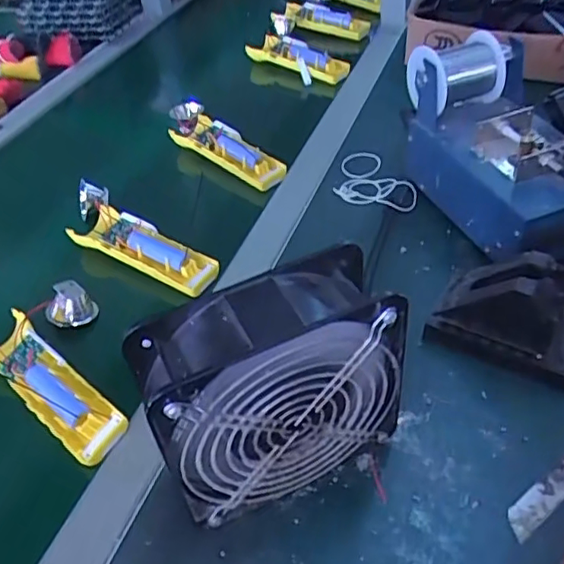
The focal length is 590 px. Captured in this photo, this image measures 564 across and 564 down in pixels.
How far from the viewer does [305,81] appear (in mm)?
811

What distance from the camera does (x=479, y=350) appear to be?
45.9 centimetres

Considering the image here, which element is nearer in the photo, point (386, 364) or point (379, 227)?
point (386, 364)

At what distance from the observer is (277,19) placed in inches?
36.06

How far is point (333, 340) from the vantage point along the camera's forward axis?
0.308 m

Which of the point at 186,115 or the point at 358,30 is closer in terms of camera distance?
the point at 186,115

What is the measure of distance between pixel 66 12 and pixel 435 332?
805mm

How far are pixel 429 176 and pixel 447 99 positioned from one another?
7.4 centimetres

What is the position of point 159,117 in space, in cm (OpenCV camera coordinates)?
(-23.3, -31.2, 112.3)

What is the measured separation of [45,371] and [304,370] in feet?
0.774

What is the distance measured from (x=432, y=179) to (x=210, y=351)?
1.164 feet

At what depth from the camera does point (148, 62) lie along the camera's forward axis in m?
1.067

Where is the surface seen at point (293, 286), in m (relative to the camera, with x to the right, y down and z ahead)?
(0.006, 0.003, 0.326)

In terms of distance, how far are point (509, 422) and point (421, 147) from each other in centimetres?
27.1

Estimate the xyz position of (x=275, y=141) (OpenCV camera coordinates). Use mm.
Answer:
(-11, -246, 1037)

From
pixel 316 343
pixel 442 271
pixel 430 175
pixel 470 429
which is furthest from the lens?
pixel 430 175

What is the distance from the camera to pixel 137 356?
320mm

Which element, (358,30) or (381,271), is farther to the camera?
(358,30)

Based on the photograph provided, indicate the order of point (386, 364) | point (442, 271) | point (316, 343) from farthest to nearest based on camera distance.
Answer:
point (442, 271) > point (386, 364) > point (316, 343)

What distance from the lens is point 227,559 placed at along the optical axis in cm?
36.2

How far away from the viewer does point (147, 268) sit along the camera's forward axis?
21.69 inches

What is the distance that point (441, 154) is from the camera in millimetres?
551

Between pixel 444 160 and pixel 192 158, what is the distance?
11.68 inches
